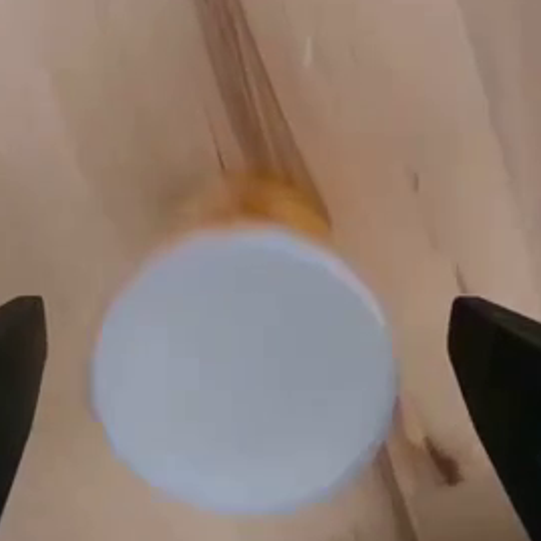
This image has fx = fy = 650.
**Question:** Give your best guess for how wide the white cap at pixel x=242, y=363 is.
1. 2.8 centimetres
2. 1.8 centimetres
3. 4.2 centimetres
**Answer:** 3.

